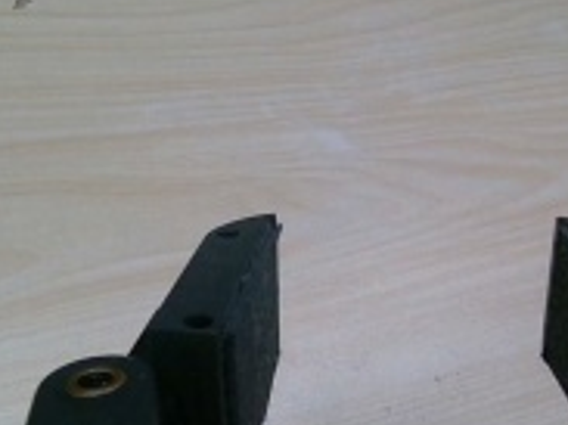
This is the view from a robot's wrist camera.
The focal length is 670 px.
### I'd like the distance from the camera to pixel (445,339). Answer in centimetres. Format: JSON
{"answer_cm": 21.0}

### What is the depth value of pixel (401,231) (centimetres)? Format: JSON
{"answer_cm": 24.0}

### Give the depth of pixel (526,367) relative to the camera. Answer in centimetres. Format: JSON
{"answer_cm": 20.5}

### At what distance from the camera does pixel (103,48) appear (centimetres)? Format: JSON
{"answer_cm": 29.1}

